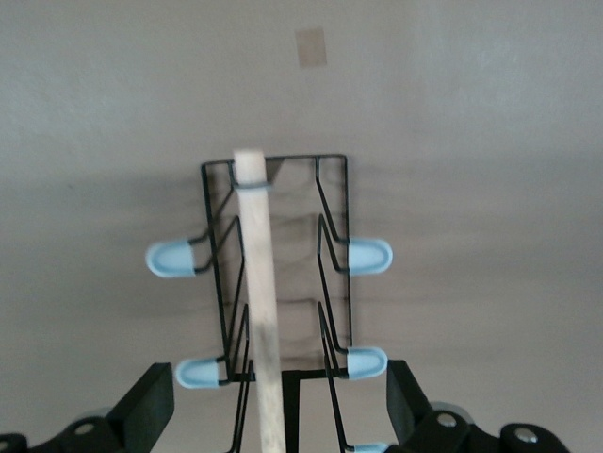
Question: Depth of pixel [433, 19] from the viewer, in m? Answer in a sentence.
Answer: Measured from the camera, pixel [433, 19] is 0.305 m away.

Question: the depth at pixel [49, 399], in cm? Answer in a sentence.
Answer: The z-distance from the camera to pixel [49, 399] is 39.7 cm.

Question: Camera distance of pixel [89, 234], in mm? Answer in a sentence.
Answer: Pixel [89, 234] sits 350 mm from the camera.

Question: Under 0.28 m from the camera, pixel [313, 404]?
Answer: Nope

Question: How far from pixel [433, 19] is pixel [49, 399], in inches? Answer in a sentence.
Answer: Pixel [433, 19] lies at a distance from pixel [49, 399] of about 21.2 in.

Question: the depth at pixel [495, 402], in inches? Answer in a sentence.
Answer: The depth of pixel [495, 402] is 15.9 in.

